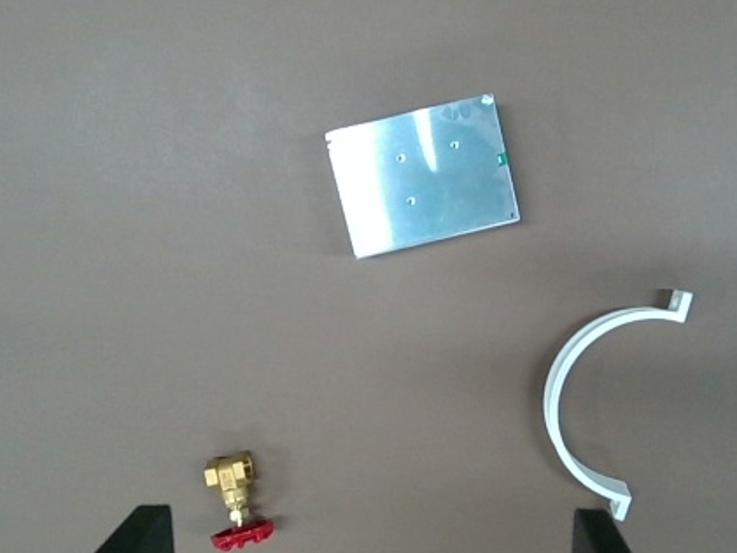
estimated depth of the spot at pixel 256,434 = 58.9 centimetres
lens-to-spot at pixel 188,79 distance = 55.8 centimetres
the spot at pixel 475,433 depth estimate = 57.5 centimetres
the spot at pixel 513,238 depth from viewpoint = 55.5 centimetres
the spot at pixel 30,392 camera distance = 59.7 centimetres
